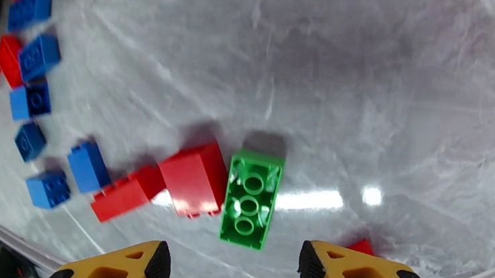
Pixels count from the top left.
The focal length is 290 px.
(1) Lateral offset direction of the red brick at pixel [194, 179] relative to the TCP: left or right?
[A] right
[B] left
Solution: [B] left
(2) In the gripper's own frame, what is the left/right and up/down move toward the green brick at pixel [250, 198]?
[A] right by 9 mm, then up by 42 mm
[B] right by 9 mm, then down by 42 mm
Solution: [B] right by 9 mm, then down by 42 mm
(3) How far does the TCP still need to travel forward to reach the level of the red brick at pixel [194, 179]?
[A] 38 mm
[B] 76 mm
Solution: [B] 76 mm
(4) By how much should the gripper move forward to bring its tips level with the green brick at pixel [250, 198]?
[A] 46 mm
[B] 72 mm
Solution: [B] 72 mm
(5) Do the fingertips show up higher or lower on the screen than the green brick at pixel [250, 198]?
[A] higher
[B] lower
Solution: [B] lower
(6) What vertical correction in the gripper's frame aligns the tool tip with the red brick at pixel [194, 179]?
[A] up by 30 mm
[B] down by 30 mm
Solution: [B] down by 30 mm
